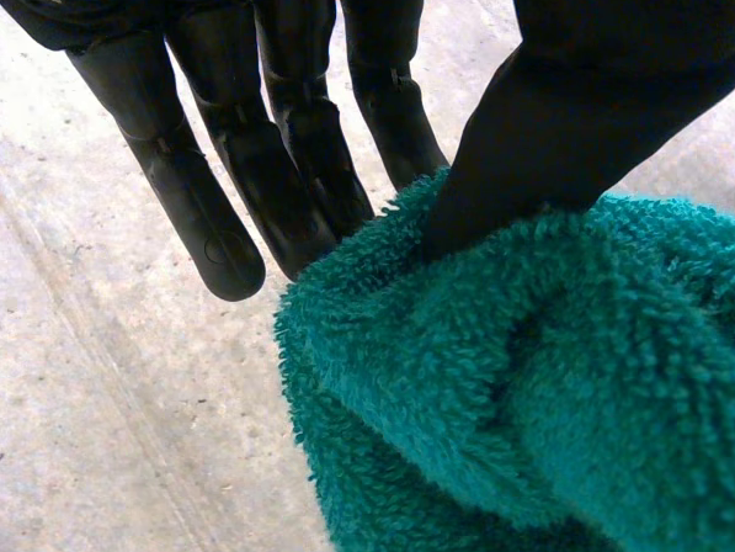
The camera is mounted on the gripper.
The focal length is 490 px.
**Question:** Can you measure pixel 203,386 to pixel 179,360, in inches?
**Answer:** 1.9

**Question:** is pixel 446,128 more distant from the lens than pixel 203,386
True or false?
**Answer:** true

**Question:** Give me the depth of pixel 92,511. (Unit: inches)
**Answer:** 21.0

**Question:** Need depth of pixel 261,407 from the camera. (Unit: inches)
**Answer:** 25.7

**Question:** Pixel 100,478 — depth, in inches?
**Answer:** 21.6

